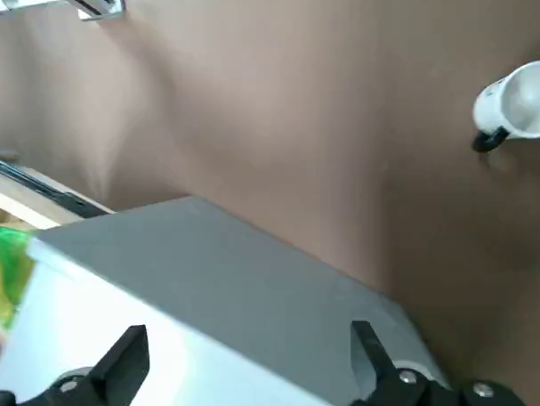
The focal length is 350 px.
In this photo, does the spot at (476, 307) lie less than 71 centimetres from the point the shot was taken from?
yes
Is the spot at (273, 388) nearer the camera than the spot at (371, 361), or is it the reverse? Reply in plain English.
That's the spot at (371, 361).
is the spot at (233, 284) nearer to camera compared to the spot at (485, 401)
no
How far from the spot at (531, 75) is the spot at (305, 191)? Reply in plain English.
I get 34.8 centimetres.
